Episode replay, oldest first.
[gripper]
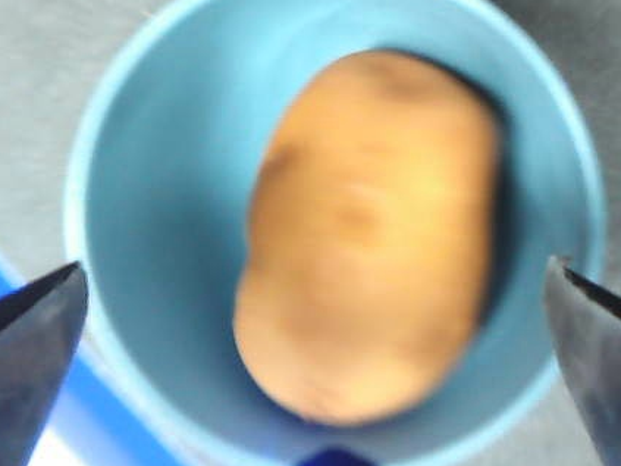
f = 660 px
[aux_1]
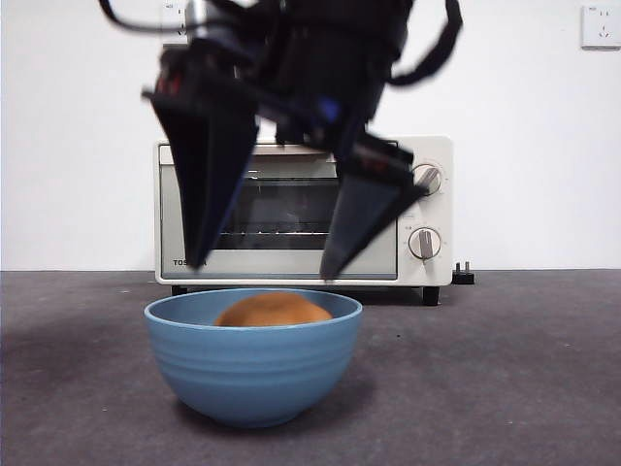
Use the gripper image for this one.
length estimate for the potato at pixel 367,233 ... 3 inches
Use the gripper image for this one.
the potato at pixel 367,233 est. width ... 2 inches
